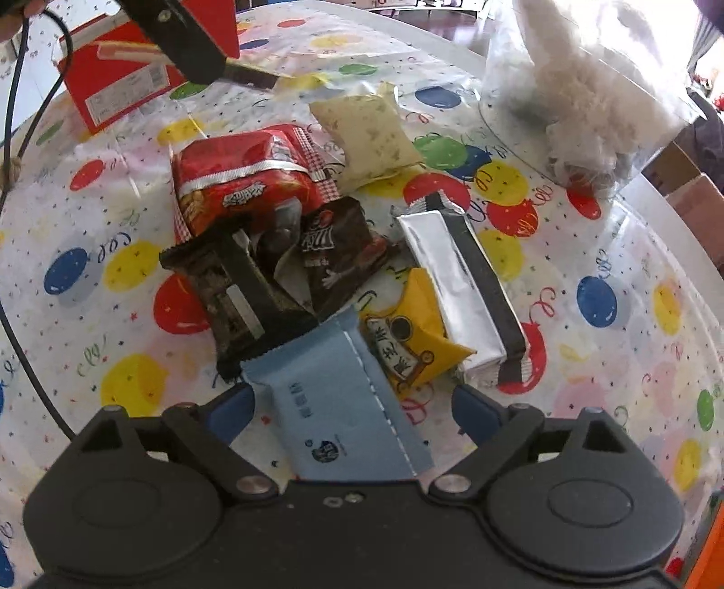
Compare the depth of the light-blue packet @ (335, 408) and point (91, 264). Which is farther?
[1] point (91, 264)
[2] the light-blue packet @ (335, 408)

1

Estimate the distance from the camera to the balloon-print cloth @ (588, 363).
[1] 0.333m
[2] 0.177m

2

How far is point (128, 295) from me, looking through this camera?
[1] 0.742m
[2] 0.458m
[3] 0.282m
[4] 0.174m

4

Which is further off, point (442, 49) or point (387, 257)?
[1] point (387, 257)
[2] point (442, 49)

2

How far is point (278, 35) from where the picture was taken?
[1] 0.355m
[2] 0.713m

1

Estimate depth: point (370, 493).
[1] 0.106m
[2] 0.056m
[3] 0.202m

2

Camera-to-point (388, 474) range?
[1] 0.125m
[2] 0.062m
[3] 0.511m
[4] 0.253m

1

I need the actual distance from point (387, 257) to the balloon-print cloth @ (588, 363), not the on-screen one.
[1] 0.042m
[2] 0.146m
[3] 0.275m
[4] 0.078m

2

